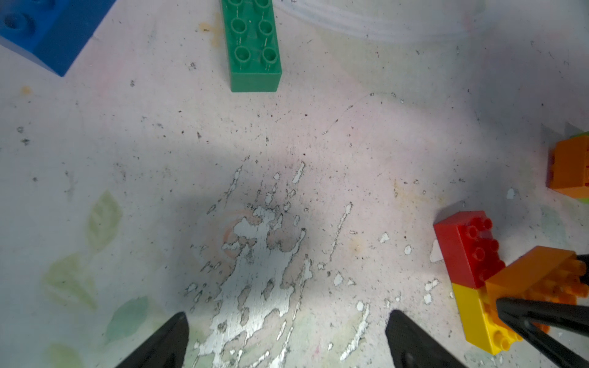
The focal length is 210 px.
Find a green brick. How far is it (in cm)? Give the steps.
Pixel: (253, 45)
Opposite edges: (227, 48), (277, 42)
Size in pixels = √((277 − 227)² + (48 − 42)²) = 50 px
Actual size ≈ 3.1 cm
Depth = focal length × actual size ÷ size in pixels = 210 × 3.1 ÷ 50 = 13.0 cm
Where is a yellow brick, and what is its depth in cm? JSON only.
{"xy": [478, 321], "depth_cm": 15.5}
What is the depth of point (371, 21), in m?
0.171
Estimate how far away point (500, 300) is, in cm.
13.4
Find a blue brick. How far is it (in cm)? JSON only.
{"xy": [40, 28], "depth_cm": 10.1}
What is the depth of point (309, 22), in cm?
15.8
